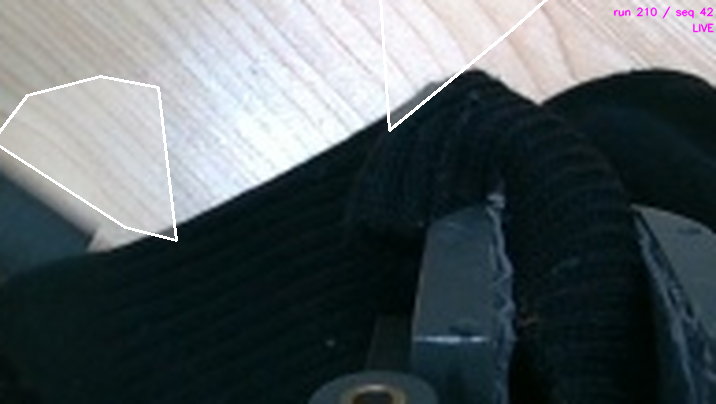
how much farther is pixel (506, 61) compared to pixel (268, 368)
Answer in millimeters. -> 94mm
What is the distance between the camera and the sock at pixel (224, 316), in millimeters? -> 118mm
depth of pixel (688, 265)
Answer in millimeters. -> 81mm
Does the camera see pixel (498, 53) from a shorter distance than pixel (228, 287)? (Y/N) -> N
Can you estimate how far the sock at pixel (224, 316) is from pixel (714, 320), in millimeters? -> 71mm
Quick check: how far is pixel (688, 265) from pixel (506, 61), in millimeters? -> 133mm
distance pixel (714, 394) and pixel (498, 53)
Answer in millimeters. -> 152mm
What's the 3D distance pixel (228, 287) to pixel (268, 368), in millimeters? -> 14mm
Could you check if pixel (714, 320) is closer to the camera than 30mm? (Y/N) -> N
